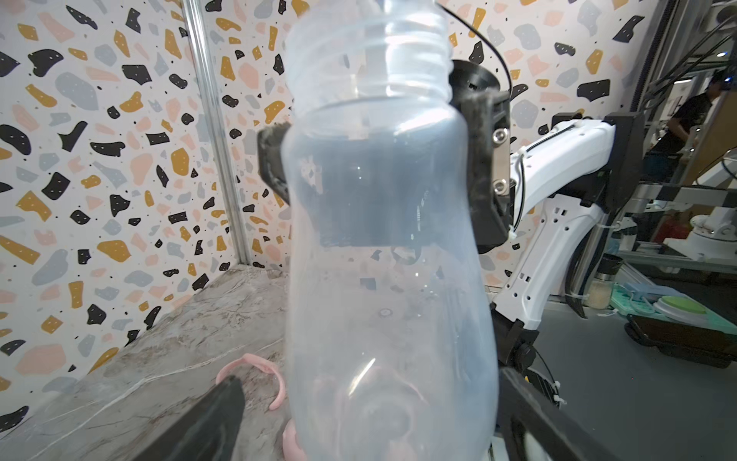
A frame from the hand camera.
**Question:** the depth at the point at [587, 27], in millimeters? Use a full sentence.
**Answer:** Along the camera's viewing axis, the point at [587, 27] is 491 millimeters out.

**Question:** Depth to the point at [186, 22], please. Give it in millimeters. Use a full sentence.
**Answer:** From the lens, the point at [186, 22] is about 635 millimeters away.

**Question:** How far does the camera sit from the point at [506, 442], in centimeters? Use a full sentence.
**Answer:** The point at [506, 442] appears at a camera distance of 8.5 centimeters.

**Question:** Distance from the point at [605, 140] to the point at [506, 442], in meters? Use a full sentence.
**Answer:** In the real scene, the point at [506, 442] and the point at [605, 140] are separated by 0.370 meters, point to point.

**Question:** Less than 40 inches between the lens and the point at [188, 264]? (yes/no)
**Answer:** Yes

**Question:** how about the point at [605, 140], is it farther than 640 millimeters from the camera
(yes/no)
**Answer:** No

